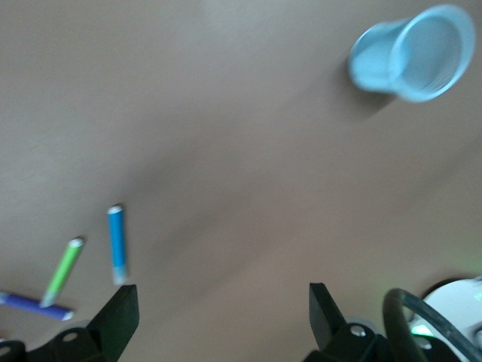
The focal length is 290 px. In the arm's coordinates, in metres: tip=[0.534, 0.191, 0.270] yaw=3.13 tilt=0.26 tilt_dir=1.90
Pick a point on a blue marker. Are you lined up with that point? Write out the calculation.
Blue marker: at (116, 213)
Spot straight below the gripper: (215, 156)
Error right in the image: about -0.145 m
Error up in the image: about -0.073 m
Image right, in the arm's axes = (cos(yaw), sin(yaw)) = (cos(3.13), sin(3.13)) = (-1.000, 0.012)
Image up, in the arm's axes = (-sin(yaw), cos(yaw)) = (-0.012, -1.000)
Move = error right * image right + error up * image up = -0.145 * (-1.000, 0.012) + (-0.073) * (-0.012, -1.000) = (0.146, 0.071) m
New position = tip + move = (0.534, 0.191) + (0.146, 0.071) = (0.680, 0.262) m
Distance to move = sqrt(0.146^2 + 0.071^2) = 0.162 m
Lined up (within 0.02 m)? 0.162 >= 0.02, so no
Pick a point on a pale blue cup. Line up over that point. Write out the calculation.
Pale blue cup: at (414, 58)
Spot straight below the gripper: (215, 156)
Error right in the image: about 0.264 m
Error up in the image: about 0.129 m
Image right, in the arm's axes = (cos(yaw), sin(yaw)) = (cos(3.13), sin(3.13)) = (-1.000, 0.012)
Image up, in the arm's axes = (-sin(yaw), cos(yaw)) = (-0.012, -1.000)
Move = error right * image right + error up * image up = 0.264 * (-1.000, 0.012) + 0.129 * (-0.012, -1.000) = (-0.266, -0.126) m
New position = tip + move = (0.534, 0.191) + (-0.266, -0.126) = (0.268, 0.065) m
Distance to move = sqrt((-0.266)^2 + (-0.126)^2) = 0.294 m
Lined up already (within 0.02 m)? 0.294 >= 0.02, so no
